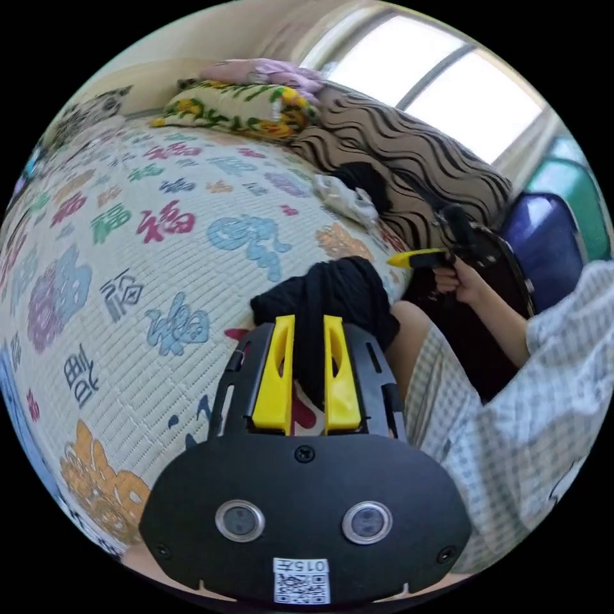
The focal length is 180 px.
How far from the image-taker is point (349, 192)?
543 mm

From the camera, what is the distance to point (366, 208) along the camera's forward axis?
554 millimetres

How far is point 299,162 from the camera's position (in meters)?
0.71

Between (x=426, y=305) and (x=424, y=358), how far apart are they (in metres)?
0.34

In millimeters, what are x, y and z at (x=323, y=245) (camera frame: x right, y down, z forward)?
(34, -168, 421)

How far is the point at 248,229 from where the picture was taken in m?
0.33

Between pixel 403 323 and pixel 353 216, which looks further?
pixel 353 216

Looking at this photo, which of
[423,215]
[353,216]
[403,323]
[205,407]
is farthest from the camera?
[423,215]

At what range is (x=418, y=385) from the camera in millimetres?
320

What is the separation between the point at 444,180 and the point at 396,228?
0.35 metres

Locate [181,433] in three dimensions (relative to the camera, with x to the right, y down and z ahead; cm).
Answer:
(-15.3, 14.3, 15.0)

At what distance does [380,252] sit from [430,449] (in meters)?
0.57

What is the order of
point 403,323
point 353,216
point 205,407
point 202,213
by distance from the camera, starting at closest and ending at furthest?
point 205,407
point 202,213
point 403,323
point 353,216

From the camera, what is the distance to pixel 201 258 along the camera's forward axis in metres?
0.26

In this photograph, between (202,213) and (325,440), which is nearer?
(325,440)

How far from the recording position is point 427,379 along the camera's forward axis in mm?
313

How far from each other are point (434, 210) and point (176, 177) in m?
1.02

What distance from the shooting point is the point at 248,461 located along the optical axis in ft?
0.14

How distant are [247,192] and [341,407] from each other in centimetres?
51.0

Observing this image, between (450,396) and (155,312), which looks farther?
(450,396)

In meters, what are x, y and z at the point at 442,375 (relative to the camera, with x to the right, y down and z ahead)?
(0.273, 0.128, 0.296)

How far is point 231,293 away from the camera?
26.0cm

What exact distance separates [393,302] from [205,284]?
456mm
